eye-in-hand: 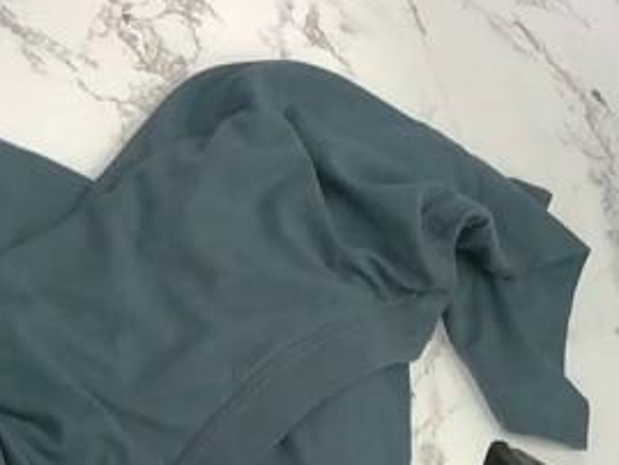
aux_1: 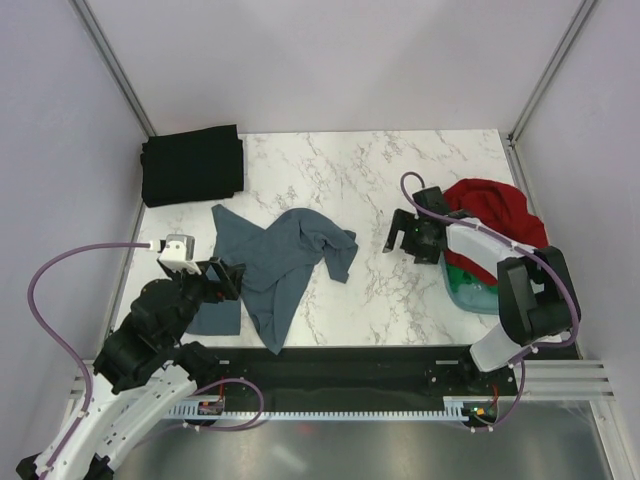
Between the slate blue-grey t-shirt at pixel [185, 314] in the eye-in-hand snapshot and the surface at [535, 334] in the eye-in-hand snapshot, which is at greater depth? The surface at [535, 334] in the eye-in-hand snapshot.
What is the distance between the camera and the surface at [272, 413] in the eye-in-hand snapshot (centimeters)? ~38.3 cm.
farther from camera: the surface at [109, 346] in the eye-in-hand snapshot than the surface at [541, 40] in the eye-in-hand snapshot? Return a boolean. False
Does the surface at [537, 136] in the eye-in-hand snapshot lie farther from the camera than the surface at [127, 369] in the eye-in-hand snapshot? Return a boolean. True
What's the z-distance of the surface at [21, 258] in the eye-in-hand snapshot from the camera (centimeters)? ~39.4 cm.
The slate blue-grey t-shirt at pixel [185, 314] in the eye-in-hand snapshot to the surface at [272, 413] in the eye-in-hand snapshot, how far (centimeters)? ~5.8 cm.
